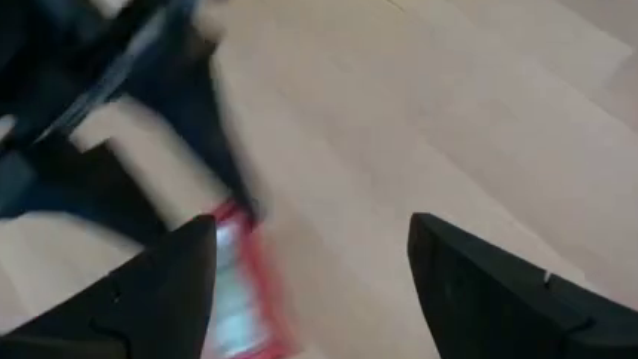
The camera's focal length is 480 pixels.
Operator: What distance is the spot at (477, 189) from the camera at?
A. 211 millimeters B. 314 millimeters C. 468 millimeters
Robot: B. 314 millimeters
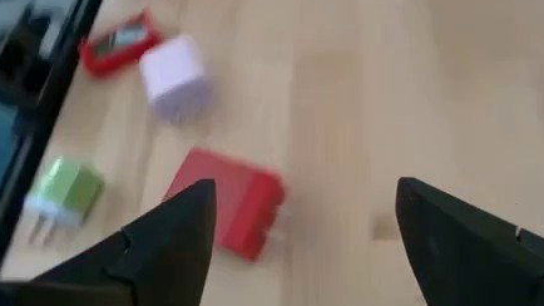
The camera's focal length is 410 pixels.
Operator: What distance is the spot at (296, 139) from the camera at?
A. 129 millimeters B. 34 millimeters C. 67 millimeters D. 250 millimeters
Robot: D. 250 millimeters
